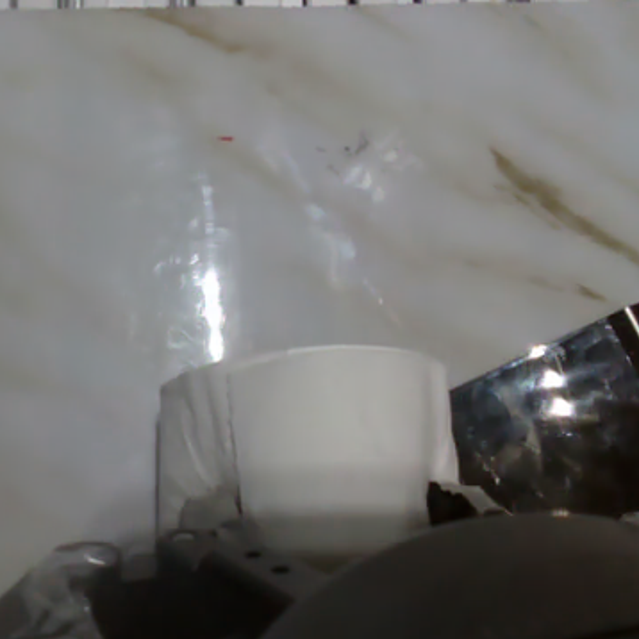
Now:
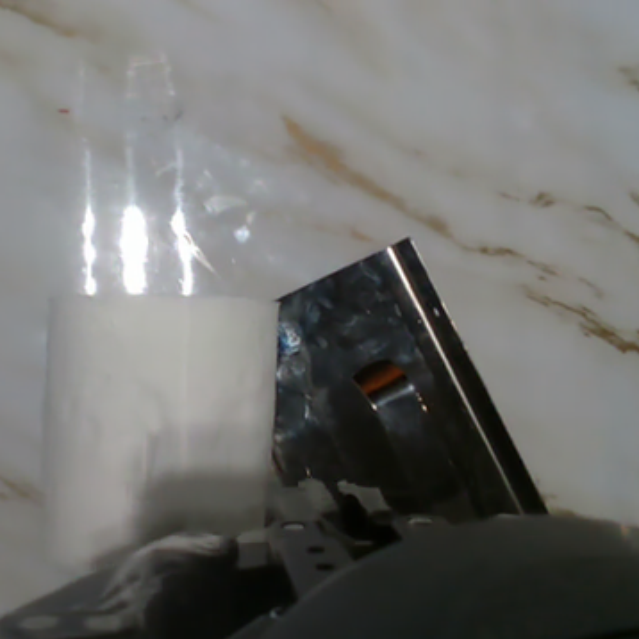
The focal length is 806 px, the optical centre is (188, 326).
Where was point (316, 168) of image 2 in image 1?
[531, 211]
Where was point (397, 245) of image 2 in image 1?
[638, 307]
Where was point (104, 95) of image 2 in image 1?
[272, 120]
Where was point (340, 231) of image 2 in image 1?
[563, 287]
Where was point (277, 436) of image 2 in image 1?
hidden
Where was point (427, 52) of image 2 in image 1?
out of view
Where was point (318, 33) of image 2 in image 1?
[528, 52]
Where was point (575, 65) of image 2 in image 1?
out of view
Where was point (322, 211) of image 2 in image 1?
[540, 262]
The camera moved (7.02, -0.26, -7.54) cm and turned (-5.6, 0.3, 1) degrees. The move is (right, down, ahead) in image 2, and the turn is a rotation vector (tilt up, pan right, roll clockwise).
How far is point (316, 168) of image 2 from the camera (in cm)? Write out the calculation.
Match in image 1: (531, 211)
Lens distortion: small
With the camera's turn undone = (531, 211) rotated by (5.6, -0.3, -1) degrees = (530, 123)
Parallax in x = 530 - 316 = 214 px
Pixels from centre = 530 - 188 = 342 px
Depth = (focal length × move right - pixels from centre × move ahead) / parallax = (806 × 7.02 - 342 × (-7.54)) / 214 = (5658.12 - (-2578.68)) / 214 = 8236.8 / 214 = 38.5 cm
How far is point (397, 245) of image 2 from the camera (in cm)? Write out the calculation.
Match in image 1: (638, 307)
Lens distortion: small
With the camera's turn undone = (638, 307) rotated by (5.6, -0.3, -1) degrees = (635, 220)
Parallax in x = 635 - 397 = 238 px
Pixels from centre = 635 - 188 = 447 px
Depth = (focal length × move right - pixels from centre × move ahead) / parallax = (806 × 7.02 - 447 × (-7.54)) / 238 = (5658.12 - (-3370.38)) / 238 = 9028.5 / 238 = 37.9 cm
